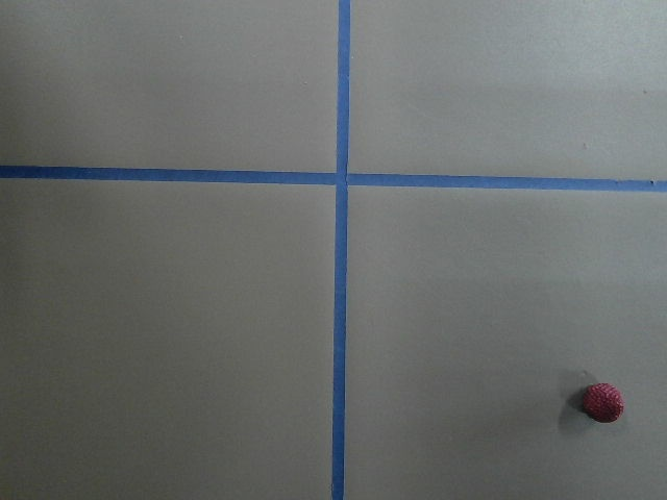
> Distance of the spot at pixel 298,353 from the lens?
Options: 84.9 centimetres | 39.4 centimetres
39.4 centimetres
> How far into the scene is the spot at pixel 494,143, counting from the camera?
Options: 9.0 centimetres | 19.1 centimetres | 40.4 centimetres
40.4 centimetres
> Tell me how far into the scene the spot at pixel 25,264 sits, measured from the camera.
Options: 38.4 centimetres | 25.5 centimetres | 57.8 centimetres | 87.0 centimetres
38.4 centimetres
> Compute the depth of the spot at pixel 491,23 in camera coordinates.
Options: 40.6 centimetres | 23.3 centimetres
40.6 centimetres
> How far away does the spot at pixel 581,475 sit from the point where this was shot?
Options: 14.5 centimetres | 40.4 centimetres | 24.2 centimetres | 67.3 centimetres
40.4 centimetres
> Judging from the image, how far is the spot at pixel 25,264 from the spot at pixel 491,23?
Options: 100.6 centimetres | 65.6 centimetres | 42.8 centimetres | 154.2 centimetres
42.8 centimetres
